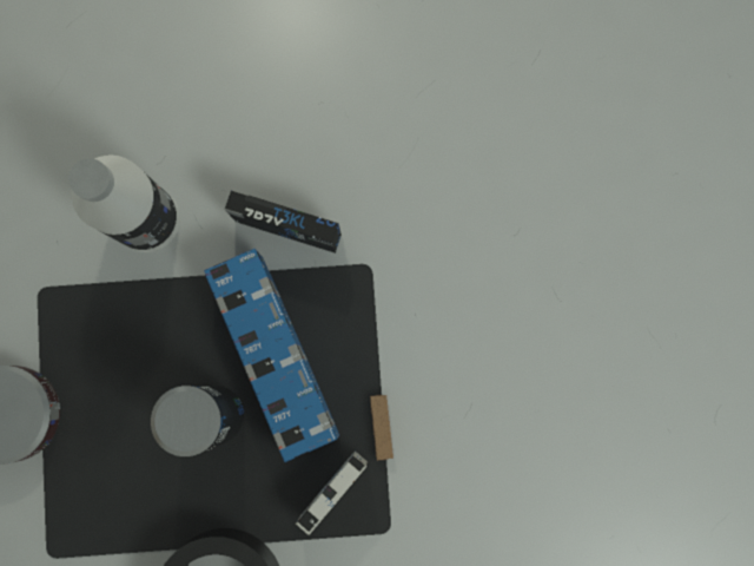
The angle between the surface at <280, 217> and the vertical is 90 degrees.
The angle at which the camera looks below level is 84 degrees.
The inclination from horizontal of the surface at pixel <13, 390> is 0 degrees.
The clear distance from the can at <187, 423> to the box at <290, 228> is 0.15 meters.
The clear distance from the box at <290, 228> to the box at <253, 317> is 0.02 meters.
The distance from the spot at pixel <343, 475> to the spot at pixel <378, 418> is 0.07 meters.
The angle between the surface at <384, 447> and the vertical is 90 degrees.
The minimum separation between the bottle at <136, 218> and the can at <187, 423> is 0.13 meters.
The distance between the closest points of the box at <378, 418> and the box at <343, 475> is 0.01 meters.
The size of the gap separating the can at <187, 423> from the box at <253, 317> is 0.02 meters.
